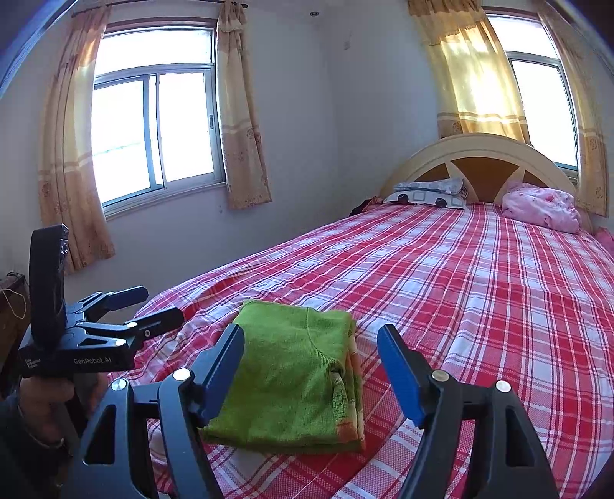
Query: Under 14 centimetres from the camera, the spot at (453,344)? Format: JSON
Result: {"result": false}
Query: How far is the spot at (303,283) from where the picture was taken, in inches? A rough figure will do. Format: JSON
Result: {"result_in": 25}
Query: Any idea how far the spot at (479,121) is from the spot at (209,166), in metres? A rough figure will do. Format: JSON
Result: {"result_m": 2.07}
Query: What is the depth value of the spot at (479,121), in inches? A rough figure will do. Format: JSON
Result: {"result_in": 46}
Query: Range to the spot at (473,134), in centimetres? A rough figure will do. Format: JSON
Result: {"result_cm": 123}
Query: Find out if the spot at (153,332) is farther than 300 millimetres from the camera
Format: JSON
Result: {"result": false}
